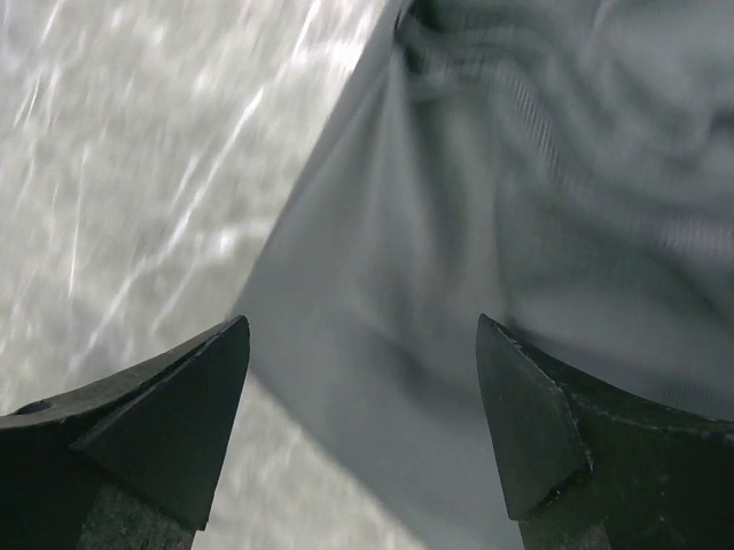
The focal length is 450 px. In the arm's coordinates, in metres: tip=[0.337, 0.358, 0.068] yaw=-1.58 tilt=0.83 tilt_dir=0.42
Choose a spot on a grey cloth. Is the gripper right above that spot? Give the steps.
Grey cloth: pixel (439, 201)
Spot straight below the gripper: (412, 301)
Offset right in the image: about 0.012 m
Offset up in the image: about 0.043 m
Image right, in the arm's axes = (cos(yaw), sin(yaw)) = (cos(-1.58), sin(-1.58)) = (-0.009, -1.000)
Image up, in the arm's axes = (-sin(yaw), cos(yaw)) = (1.000, -0.009)
Move = offset right * image right + offset up * image up = 0.012 * (-0.009, -1.000) + 0.043 * (1.000, -0.009) = (0.043, -0.012) m
Goal = tip + move = (0.337, 0.358) + (0.043, -0.012) = (0.380, 0.346) m
Length of the move = sqrt(0.043^2 + (-0.012)^2) = 0.045 m
Lined up (within 0.02 m)? 0.045 >= 0.02, so no
